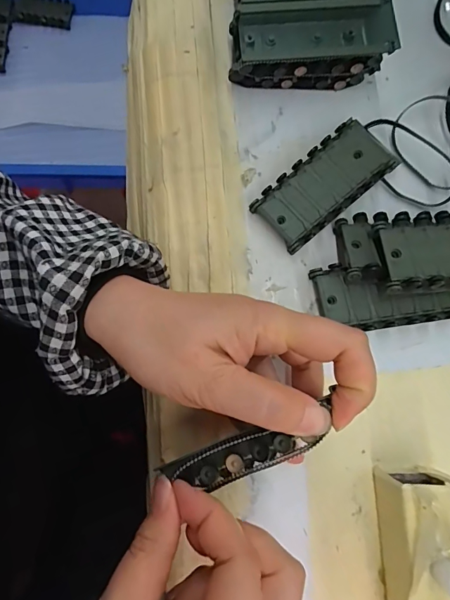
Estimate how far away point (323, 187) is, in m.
0.247
